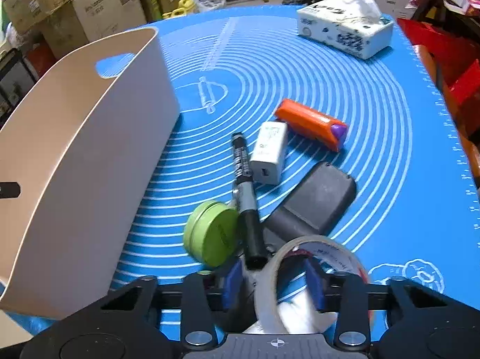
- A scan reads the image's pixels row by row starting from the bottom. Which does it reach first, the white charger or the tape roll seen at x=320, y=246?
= the tape roll
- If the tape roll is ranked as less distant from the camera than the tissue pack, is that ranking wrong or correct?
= correct
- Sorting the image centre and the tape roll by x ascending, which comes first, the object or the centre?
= the centre
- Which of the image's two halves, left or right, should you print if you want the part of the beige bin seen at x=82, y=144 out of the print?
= right
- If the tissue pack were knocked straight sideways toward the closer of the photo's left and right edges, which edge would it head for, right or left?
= right
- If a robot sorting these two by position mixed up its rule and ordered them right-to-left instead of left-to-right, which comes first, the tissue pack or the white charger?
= the tissue pack
